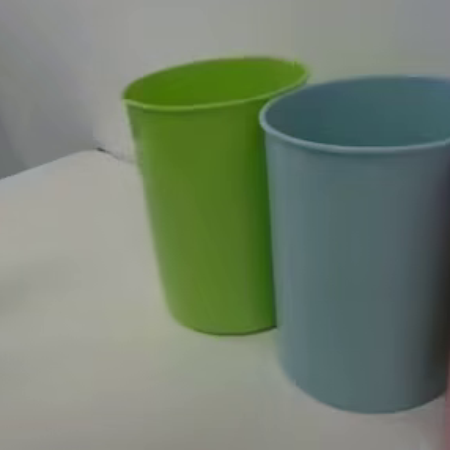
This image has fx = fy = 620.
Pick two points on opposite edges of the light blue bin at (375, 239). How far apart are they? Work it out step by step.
Actual size: about 26.7 cm
Edge pixels: (381, 76), (381, 413)
Size in the image = 413 - 76 = 337 px
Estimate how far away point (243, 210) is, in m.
0.516
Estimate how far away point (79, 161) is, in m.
1.045
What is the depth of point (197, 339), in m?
0.595
